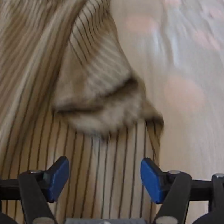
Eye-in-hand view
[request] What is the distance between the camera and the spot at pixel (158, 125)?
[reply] Depth: 28.7 centimetres.
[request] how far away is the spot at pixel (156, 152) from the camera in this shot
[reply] 26.7 centimetres, roughly.
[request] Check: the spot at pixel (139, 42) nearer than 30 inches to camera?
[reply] Yes.
